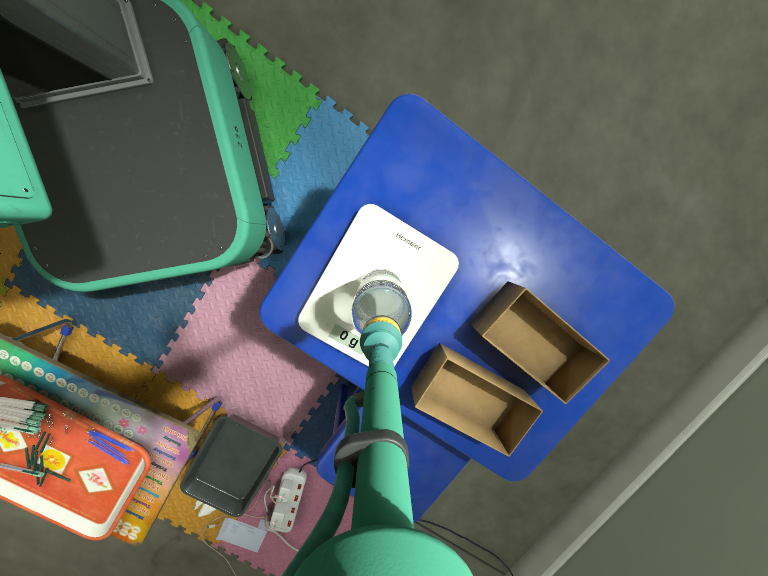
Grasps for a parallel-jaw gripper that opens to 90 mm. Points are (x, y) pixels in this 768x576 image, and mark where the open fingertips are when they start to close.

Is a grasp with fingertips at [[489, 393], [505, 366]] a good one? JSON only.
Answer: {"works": true}

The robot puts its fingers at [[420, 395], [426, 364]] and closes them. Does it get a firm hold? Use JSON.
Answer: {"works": false, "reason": "finger_hits_object"}

